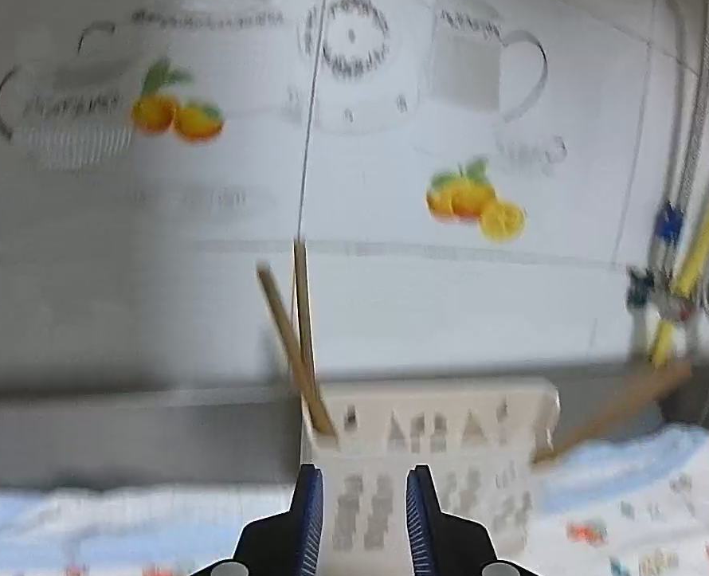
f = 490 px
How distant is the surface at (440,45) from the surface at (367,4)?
6.5 cm
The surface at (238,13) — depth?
29.5 cm
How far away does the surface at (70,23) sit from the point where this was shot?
25.9 cm
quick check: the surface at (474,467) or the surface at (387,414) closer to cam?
the surface at (474,467)
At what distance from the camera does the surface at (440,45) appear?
34.4 cm
